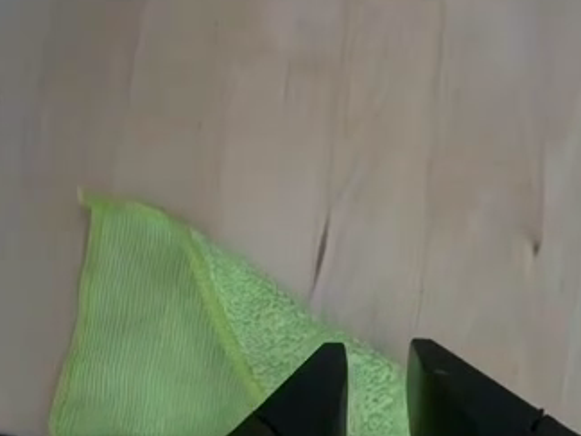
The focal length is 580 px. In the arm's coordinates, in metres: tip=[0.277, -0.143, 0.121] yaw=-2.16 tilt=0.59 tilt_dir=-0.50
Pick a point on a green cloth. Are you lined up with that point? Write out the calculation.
Green cloth: at (192, 338)
Going straight down, the gripper lands at: (359, 394)
Error right in the picture ~ -0.068 m
Error up in the picture ~ 0.024 m
Picture right, in the arm's axes = (cos(yaw), sin(yaw)) = (cos(-2.16), sin(-2.16)) = (-0.556, -0.831)
Picture up, in the arm's axes = (-sin(yaw), cos(yaw)) = (0.831, -0.556)
Move = error right * picture right + error up * picture up = -0.068 * (-0.556, -0.831) + 0.024 * (0.831, -0.556) = (0.058, 0.043) m
Goal = tip + move = (0.277, -0.143) + (0.058, 0.043) = (0.335, -0.100) m
Distance to move = sqrt(0.058**2 + 0.043**2) = 0.072 m
Lined up (within 0.02 m)? 0.072 >= 0.02, so no
